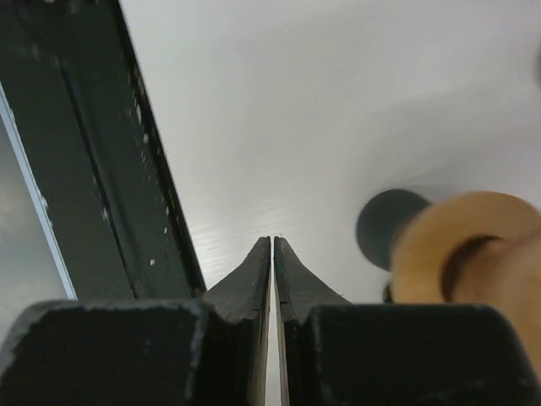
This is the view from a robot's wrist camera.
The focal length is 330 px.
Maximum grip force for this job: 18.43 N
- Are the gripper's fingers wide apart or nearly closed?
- The gripper's fingers are nearly closed, with only a narrow gap between their tips.
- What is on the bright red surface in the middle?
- The surface in the middle is white or pale grey, not bright red.
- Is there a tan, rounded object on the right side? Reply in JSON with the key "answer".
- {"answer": "yes"}
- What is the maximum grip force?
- 18.43 N
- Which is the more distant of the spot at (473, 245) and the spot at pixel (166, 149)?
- the spot at pixel (166, 149)
